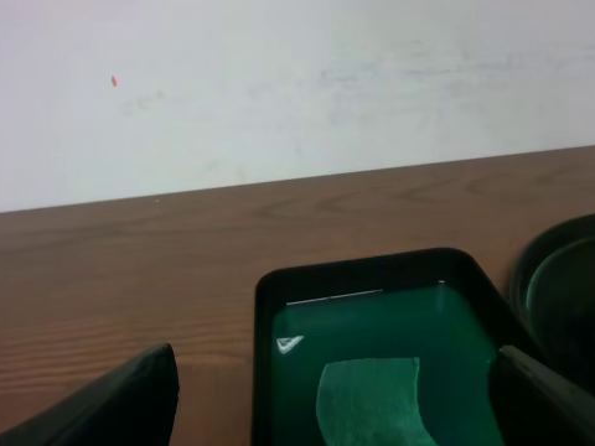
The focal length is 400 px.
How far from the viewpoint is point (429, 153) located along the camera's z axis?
0.604m

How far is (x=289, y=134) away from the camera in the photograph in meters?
0.582

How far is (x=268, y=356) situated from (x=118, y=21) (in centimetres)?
44.4

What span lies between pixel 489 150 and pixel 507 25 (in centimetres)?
18.0

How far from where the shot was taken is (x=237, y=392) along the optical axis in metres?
0.297

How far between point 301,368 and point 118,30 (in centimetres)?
46.2

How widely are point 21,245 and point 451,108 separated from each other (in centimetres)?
60.4

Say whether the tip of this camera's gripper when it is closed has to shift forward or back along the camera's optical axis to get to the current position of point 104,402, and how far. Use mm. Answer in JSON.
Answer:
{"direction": "back", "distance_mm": 25}

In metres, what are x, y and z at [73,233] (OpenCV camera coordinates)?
(-0.288, 0.014, 0.547)

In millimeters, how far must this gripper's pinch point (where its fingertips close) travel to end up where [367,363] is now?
182

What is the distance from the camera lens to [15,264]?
495 mm

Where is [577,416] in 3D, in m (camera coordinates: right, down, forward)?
(0.044, 0.031, 0.059)

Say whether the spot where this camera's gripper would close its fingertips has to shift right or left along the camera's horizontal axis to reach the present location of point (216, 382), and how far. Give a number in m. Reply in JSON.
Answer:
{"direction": "left", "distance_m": 0.068}

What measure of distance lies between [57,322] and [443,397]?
346 millimetres

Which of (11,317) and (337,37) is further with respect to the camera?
(337,37)

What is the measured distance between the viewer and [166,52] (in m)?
0.526

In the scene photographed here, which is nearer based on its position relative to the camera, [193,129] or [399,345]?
[399,345]

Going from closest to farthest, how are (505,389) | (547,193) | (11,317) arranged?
(505,389)
(11,317)
(547,193)

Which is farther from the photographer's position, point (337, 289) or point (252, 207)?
point (252, 207)

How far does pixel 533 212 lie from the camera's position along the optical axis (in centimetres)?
46.2

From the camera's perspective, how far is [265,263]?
0.437m

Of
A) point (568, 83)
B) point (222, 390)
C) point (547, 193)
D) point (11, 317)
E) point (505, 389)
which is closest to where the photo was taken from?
point (505, 389)

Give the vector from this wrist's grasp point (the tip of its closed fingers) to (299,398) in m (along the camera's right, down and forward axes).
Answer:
(-0.006, 0.089, 0.187)

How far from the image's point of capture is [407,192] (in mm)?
544

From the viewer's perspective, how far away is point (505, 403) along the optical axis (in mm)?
84

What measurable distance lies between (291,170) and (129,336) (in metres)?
0.334

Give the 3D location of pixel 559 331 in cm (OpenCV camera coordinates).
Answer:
(20.6, 8.5, 29.7)
